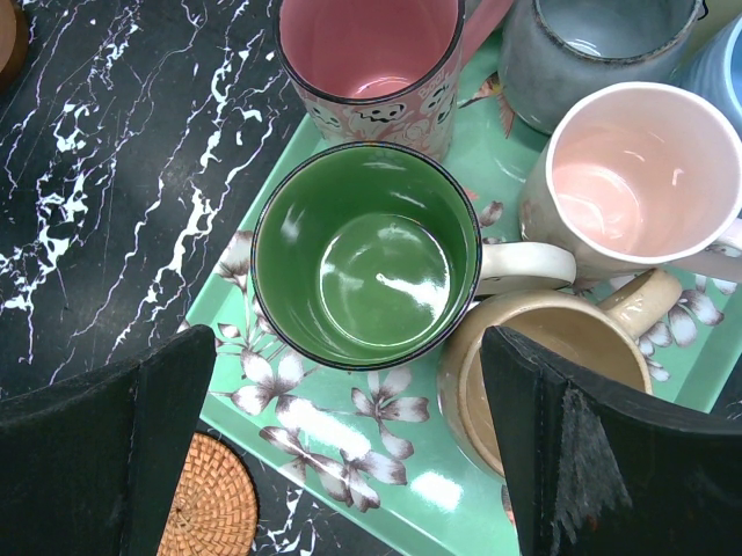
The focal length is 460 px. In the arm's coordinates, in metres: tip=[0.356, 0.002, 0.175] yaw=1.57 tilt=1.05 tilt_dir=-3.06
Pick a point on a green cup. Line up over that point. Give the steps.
Green cup: pixel (366, 257)
Spot straight below the gripper: (384, 345)
Error right in the image ≈ -0.011 m
Error up in the image ≈ 0.056 m
Image right, in the arm's axes = (cos(yaw), sin(yaw)) = (cos(1.57), sin(1.57)) = (0.001, 1.000)
Image up, in the arm's axes = (-sin(yaw), cos(yaw)) = (-1.000, 0.001)
Move = error right × image right + error up × image up = -0.011 × (0.001, 1.000) + 0.056 × (-1.000, 0.001) = (-0.056, -0.011) m
Target = tip + move = (0.356, 0.002) + (-0.056, -0.011) = (0.300, -0.009) m
Length of the move = √((-0.056)² + (-0.011)²) = 0.057 m
Already lined up (within 0.02 m)? 0.057 ≥ 0.02, so no
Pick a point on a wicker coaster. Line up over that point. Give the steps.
Wicker coaster: pixel (212, 520)
Spot straight below the gripper: (384, 345)
Error right in the image ≈ -0.118 m
Error up in the image ≈ -0.114 m
Image right, in the arm's axes = (cos(yaw), sin(yaw)) = (cos(1.57), sin(1.57)) = (0.001, 1.000)
Image up, in the arm's axes = (-sin(yaw), cos(yaw)) = (-1.000, 0.001)
Move = error right × image right + error up × image up = -0.118 × (0.001, 1.000) + (-0.114) × (-1.000, 0.001) = (0.114, -0.118) m
Target = tip + move = (0.356, 0.002) + (0.114, -0.118) = (0.470, -0.116) m
Length of the move = √(0.114² + (-0.118)²) = 0.164 m
Already lined up (within 0.02 m)? 0.164 ≥ 0.02, so no
